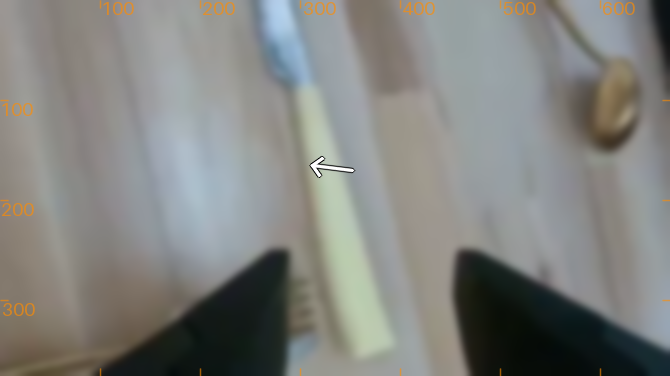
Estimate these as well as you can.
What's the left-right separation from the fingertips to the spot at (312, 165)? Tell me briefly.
Approximately 1.7 cm left.

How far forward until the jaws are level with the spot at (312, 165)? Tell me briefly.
Around 12.4 cm to go.

